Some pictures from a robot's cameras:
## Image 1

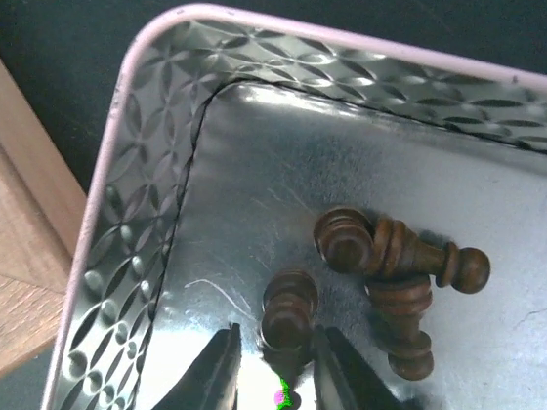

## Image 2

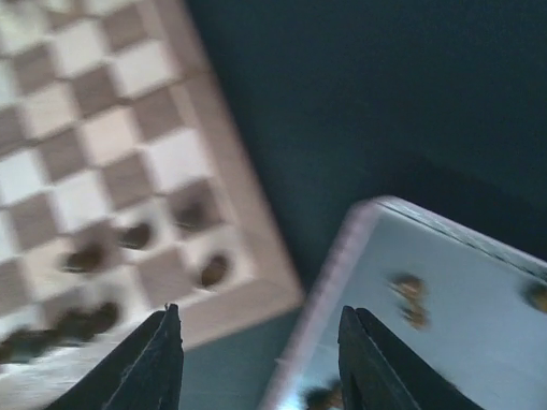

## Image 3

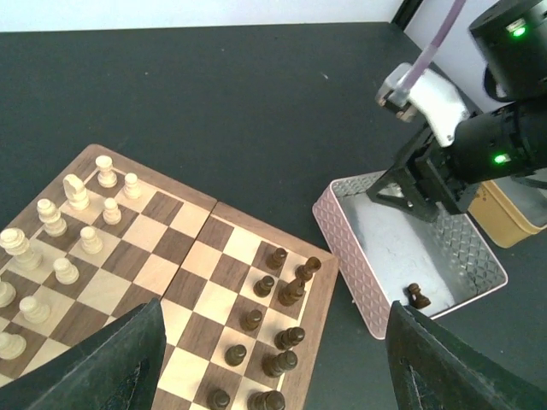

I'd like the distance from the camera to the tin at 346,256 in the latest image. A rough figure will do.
358 millimetres.
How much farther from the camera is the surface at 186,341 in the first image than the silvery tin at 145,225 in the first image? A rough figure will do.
24 millimetres.
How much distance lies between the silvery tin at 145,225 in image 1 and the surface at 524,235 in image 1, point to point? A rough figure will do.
98 millimetres.
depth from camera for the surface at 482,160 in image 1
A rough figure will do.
100 millimetres.
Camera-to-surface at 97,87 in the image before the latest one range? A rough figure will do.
240 millimetres.
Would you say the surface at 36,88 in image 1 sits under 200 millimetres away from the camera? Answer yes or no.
Yes.
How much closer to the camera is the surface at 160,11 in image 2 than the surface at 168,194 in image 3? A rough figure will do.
95 millimetres.
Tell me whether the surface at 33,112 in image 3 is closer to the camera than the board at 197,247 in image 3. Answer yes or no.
No.
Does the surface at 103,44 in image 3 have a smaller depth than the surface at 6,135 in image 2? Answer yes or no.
No.
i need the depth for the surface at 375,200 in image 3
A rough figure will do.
363 millimetres.
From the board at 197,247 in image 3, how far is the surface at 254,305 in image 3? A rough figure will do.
76 millimetres.
